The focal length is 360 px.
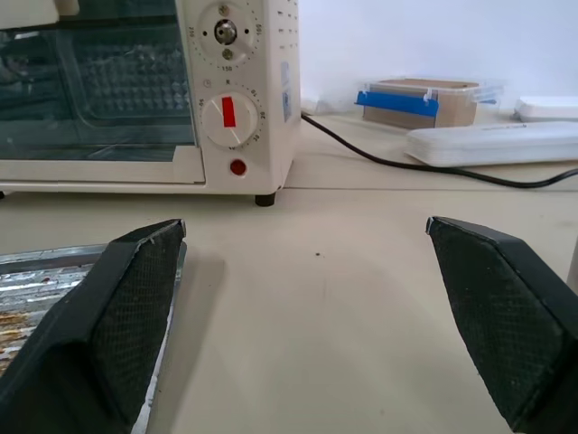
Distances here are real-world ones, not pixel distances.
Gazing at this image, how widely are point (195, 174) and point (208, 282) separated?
0.336 feet

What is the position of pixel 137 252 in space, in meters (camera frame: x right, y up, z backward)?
(-0.030, -0.007, -0.073)

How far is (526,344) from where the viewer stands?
6.3cm

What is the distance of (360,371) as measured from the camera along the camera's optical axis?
15.0 cm

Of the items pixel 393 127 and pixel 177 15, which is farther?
pixel 393 127

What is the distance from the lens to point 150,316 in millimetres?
76

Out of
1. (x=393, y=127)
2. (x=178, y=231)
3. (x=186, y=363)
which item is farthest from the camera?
(x=393, y=127)

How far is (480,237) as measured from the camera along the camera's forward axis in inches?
3.04

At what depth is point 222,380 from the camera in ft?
0.51

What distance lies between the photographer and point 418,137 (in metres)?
0.40

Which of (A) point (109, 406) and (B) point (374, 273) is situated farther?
(B) point (374, 273)

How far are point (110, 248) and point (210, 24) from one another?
0.734ft

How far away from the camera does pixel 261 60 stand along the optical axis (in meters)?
0.26

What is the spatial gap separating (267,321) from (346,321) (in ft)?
0.13

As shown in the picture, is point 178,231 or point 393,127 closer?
point 178,231

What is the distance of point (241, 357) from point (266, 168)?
15.6 cm

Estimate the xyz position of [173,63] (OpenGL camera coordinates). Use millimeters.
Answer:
(-86, 119, -277)

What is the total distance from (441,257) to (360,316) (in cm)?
9.7

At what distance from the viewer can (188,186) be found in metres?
0.29

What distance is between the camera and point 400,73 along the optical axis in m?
0.66

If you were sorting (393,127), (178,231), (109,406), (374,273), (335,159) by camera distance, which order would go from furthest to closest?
1. (393,127)
2. (335,159)
3. (374,273)
4. (178,231)
5. (109,406)

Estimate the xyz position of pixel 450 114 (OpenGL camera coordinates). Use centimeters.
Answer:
(23.0, 14.1, -49.2)
